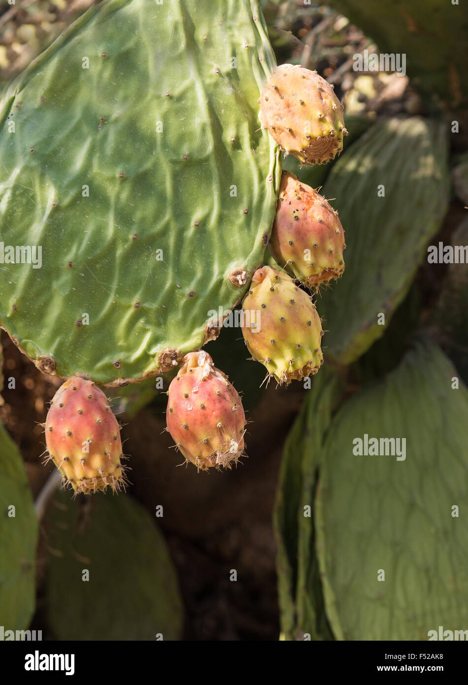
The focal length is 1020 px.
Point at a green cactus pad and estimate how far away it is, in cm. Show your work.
Position in the image: (300, 514)
Edges: (294, 639), (315, 376)
Size in pixels = sqrt((315 - 294)^2 + (639 - 376)^2) = 264 px
Actual size: about 21.7 cm
Distance from the camera = focal length * actual size / size in pixels = 1020 * 21.7 / 264 = 83.8 cm
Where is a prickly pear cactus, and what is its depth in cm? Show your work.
Position in the image: (384, 225)
Edges: (345, 363), (413, 116)
Size in pixels = sqrt((413 - 345)^2 + (363 - 116)^2) = 256 px
Actual size: about 21.1 cm
Distance from the camera = focal length * actual size / size in pixels = 1020 * 21.1 / 256 = 84.1 cm
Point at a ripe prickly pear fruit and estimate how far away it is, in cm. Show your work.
Position in the image: (282, 326)
Edges: (261, 268), (299, 379)
Size in pixels = sqrt((299 - 261)^2 + (379 - 268)^2) = 117 px
Actual size: about 6.9 cm
Distance from the camera = focal length * actual size / size in pixels = 1020 * 6.9 / 117 = 60.2 cm
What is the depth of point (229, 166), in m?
0.632
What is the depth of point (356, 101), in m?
0.957
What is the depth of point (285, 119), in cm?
60.5
